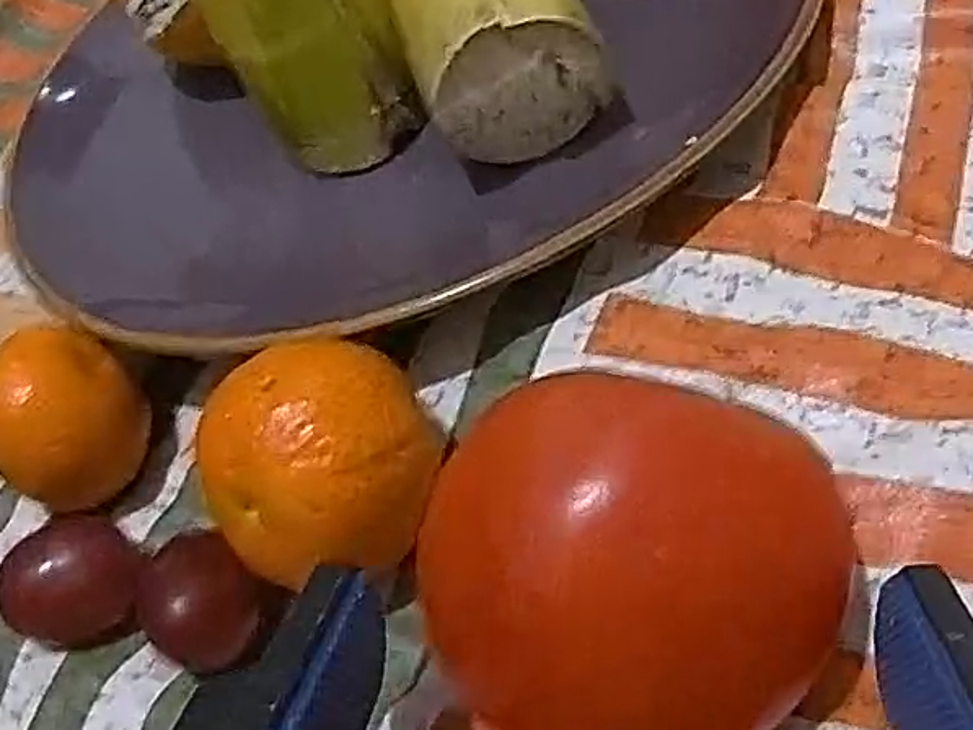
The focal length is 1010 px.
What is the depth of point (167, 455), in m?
0.168
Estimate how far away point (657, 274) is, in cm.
16.6
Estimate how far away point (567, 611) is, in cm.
10.1
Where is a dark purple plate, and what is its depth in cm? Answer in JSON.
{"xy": [158, 214], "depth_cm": 20.1}
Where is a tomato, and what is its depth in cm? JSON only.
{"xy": [629, 553], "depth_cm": 10.2}
